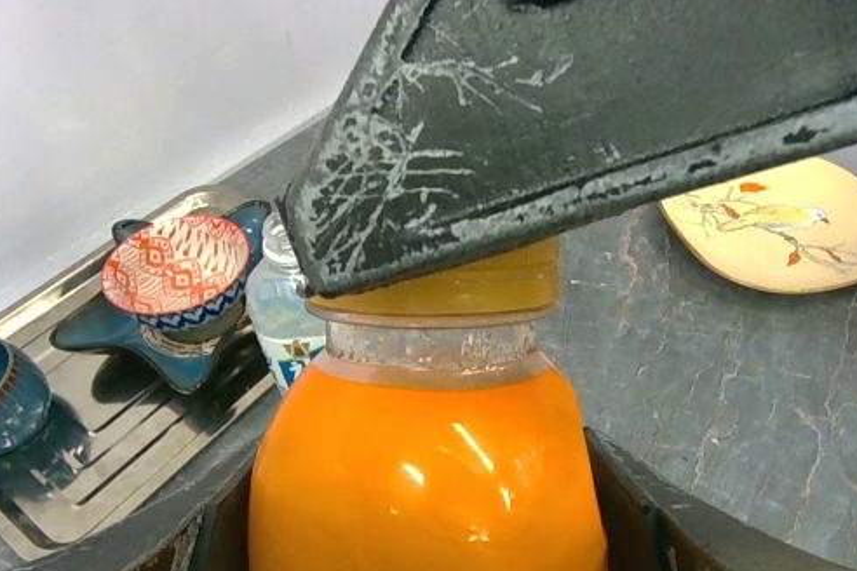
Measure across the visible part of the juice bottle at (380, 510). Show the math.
Physical size: about 5.0 cm
Opposite edges: (249, 510), (596, 510)
Apparent size = 596 - 249 = 347 px
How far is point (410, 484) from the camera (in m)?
0.091
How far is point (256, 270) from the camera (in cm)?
39.4
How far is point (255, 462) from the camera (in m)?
0.112
